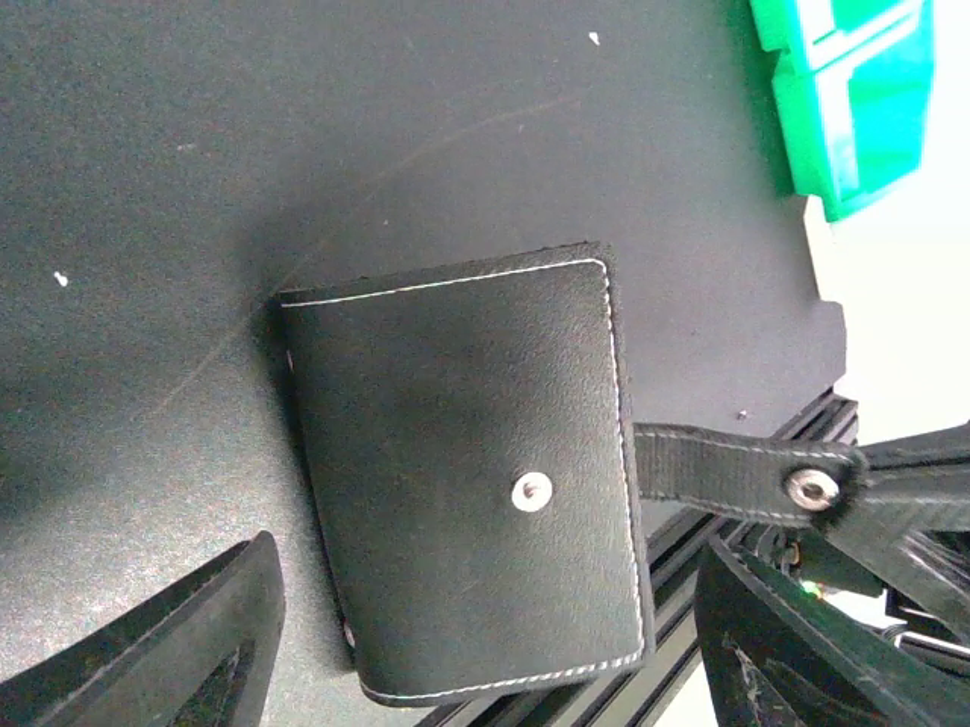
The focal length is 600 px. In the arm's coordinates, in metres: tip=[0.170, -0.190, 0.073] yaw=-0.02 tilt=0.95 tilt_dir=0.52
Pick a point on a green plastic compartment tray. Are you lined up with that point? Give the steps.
Green plastic compartment tray: at (843, 117)
Spot straight below the gripper: (270, 504)
Gap right in the image ≈ 0.372 m
Gap up in the image ≈ 0.192 m
Image right, in the arm's axes = (cos(yaw), sin(yaw)) = (cos(-0.02), sin(-0.02)) = (1.000, -0.020)
Image up, in the arm's axes = (-sin(yaw), cos(yaw)) = (0.020, 1.000)
Move = gap right · image right + gap up · image up = 0.372 · (1.000, -0.020) + 0.192 · (0.020, 1.000) = (0.376, 0.185) m
Goal = tip + move = (0.170, -0.190) + (0.376, 0.185) = (0.546, -0.005) m
Distance to move = √(0.376² + 0.185²) = 0.419 m
Lined up (within 0.02 m)? 0.419 ≥ 0.02, so no
